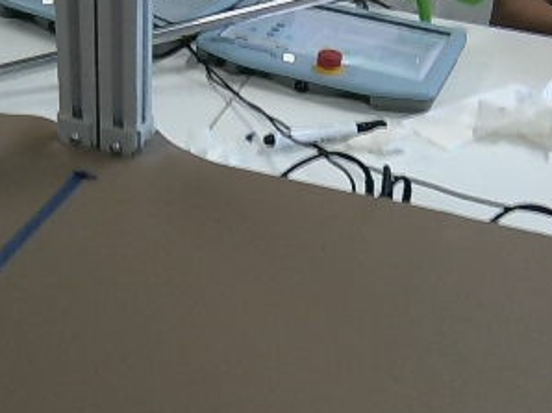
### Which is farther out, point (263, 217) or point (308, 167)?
Point (308, 167)

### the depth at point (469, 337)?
507 mm

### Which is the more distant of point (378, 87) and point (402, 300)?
Point (378, 87)

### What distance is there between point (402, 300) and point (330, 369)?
81 mm

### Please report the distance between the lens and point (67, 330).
482 mm

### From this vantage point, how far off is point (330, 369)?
476 mm

